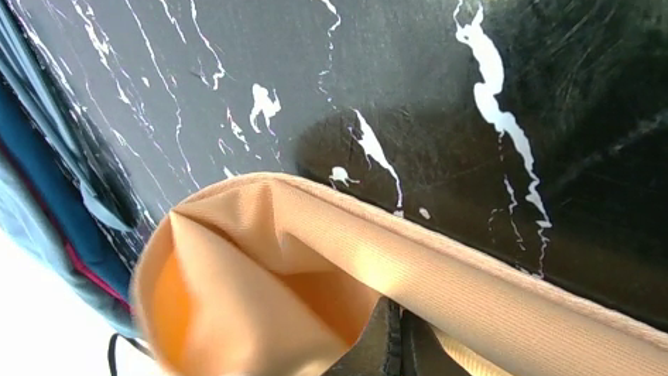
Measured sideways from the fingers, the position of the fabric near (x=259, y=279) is 3.7 cm left.
